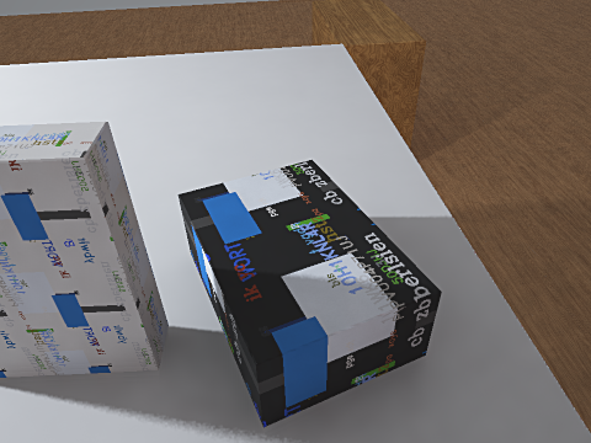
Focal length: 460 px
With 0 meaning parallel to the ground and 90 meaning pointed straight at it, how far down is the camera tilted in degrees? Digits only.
38
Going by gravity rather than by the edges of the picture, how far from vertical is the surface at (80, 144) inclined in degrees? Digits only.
90
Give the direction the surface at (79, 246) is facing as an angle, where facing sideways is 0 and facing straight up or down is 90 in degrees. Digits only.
0
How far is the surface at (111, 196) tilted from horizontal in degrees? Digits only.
90
